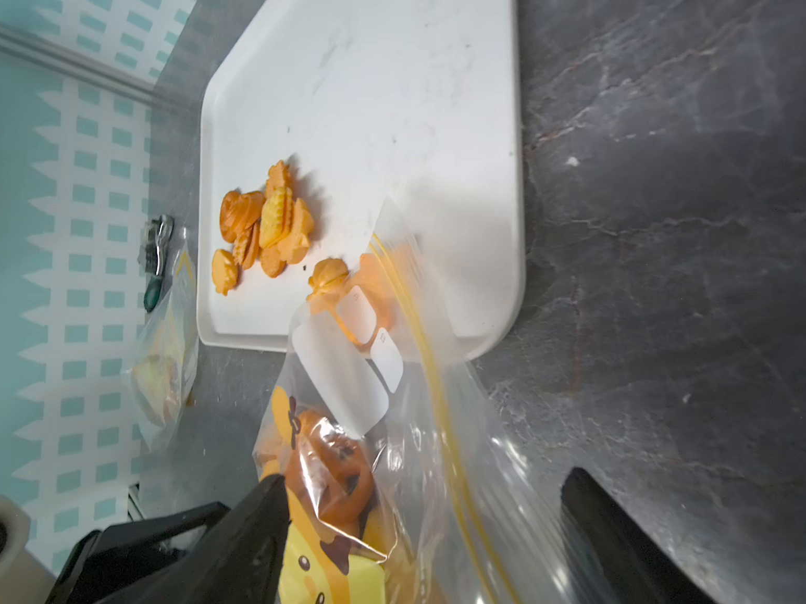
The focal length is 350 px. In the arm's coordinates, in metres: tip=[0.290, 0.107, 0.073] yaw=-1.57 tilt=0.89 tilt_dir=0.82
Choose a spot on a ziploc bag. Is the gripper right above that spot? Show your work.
Ziploc bag: at (425, 537)
Where the gripper would land: (529, 448)
Gap right in the picture ≈ -0.038 m
Gap up in the picture ≈ -0.038 m
Picture right, in the arm's axes = (cos(yaw), sin(yaw)) = (cos(-1.57), sin(-1.57)) = (0.001, -1.000)
Picture up, in the arm's axes = (-sin(yaw), cos(yaw)) = (1.000, 0.001)
Move = gap right * picture right + gap up * picture up = -0.038 * (0.001, -1.000) + (-0.038) * (1.000, 0.001) = (-0.038, 0.038) m
New position = tip + move = (0.290, 0.107) + (-0.038, 0.038) = (0.252, 0.145) m
Length of the move = sqrt((-0.038)^2 + 0.038^2) = 0.054 m
Lined up (within 0.02 m)? 0.054 >= 0.02, so no
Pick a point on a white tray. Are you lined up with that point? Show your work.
White tray: at (373, 89)
Where the gripper would land: (529, 448)
Gap right in the picture ≈ -0.091 m
Gap up in the picture ≈ 0.184 m
Picture right, in the arm's axes = (cos(yaw), sin(yaw)) = (cos(-1.57), sin(-1.57)) = (0.001, -1.000)
Picture up, in the arm's axes = (-sin(yaw), cos(yaw)) = (1.000, 0.001)
Move = gap right * picture right + gap up * picture up = -0.091 * (0.001, -1.000) + 0.184 * (1.000, 0.001) = (0.184, 0.091) m
New position = tip + move = (0.290, 0.107) + (0.184, 0.091) = (0.474, 0.198) m
Length of the move = sqrt(0.184^2 + 0.091^2) = 0.205 m
Lined up (within 0.02 m)? 0.205 >= 0.02, so no
